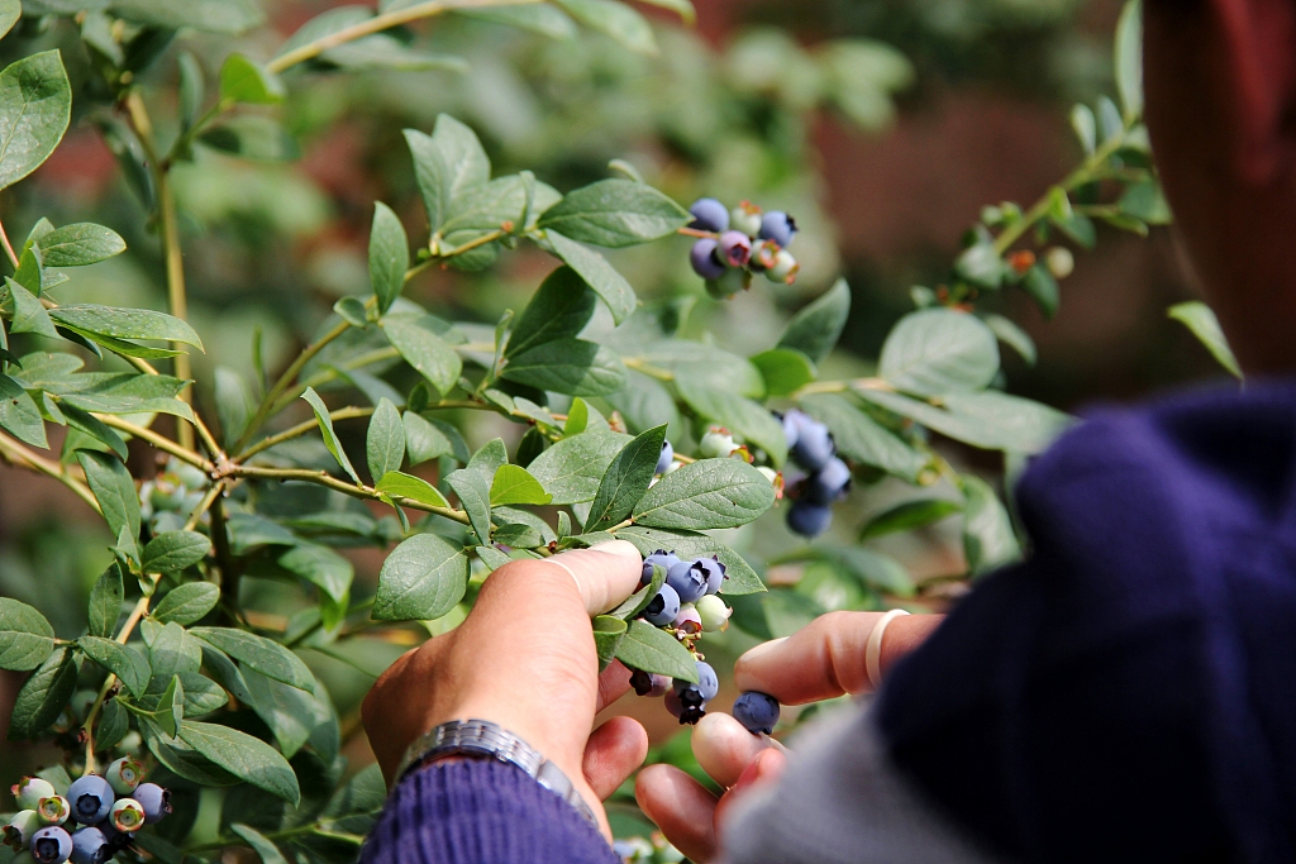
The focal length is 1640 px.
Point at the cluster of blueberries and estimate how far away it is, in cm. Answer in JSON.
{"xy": [687, 624], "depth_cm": 51.2}
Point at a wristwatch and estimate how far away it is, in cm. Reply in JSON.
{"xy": [492, 749], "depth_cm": 45.3}
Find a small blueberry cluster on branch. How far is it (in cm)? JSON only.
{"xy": [741, 247], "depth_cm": 61.6}
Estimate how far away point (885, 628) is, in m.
0.541
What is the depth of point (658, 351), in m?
0.631
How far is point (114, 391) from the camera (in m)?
0.528
